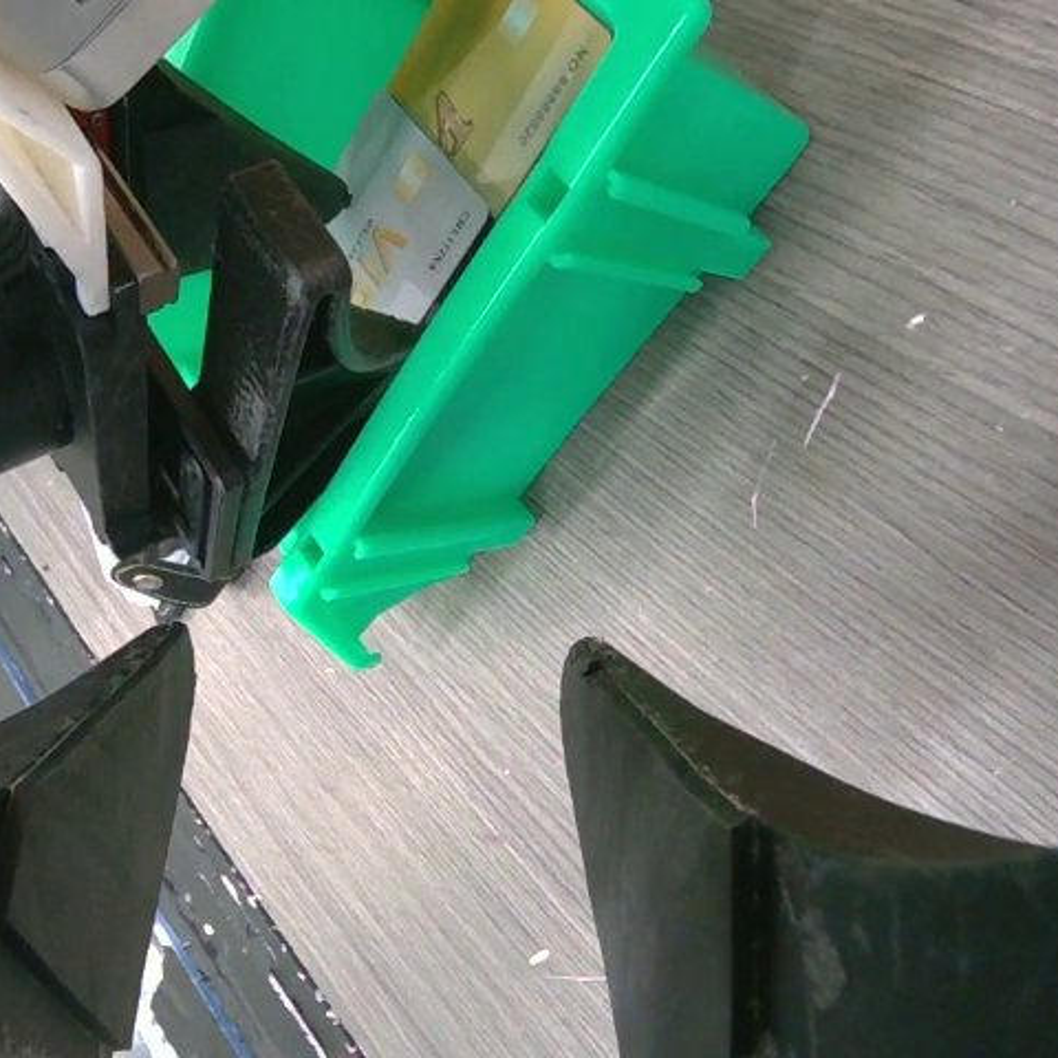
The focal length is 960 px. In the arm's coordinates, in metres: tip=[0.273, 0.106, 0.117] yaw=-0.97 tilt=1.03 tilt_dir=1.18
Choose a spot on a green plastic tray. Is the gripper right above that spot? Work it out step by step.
Green plastic tray: pixel (679, 144)
Spot straight below the gripper: (687, 589)
Offset right in the image ≈ 0.025 m
Offset up in the image ≈ 0.086 m
Image right, in the arm's axes = (cos(yaw), sin(yaw)) = (cos(-0.97), sin(-0.97)) = (0.565, -0.825)
Image up, in the arm's axes = (-sin(yaw), cos(yaw)) = (0.825, 0.565)
Move = offset right · image right + offset up · image up = 0.025 · (0.565, -0.825) + 0.086 · (0.825, 0.565) = (0.085, 0.028) m
New position = tip + move = (0.273, 0.106) + (0.085, 0.028) = (0.358, 0.134) m
Length of the move = √(0.085² + 0.028²) = 0.089 m
Lined up (within 0.02 m)? 0.089 ≥ 0.02, so no
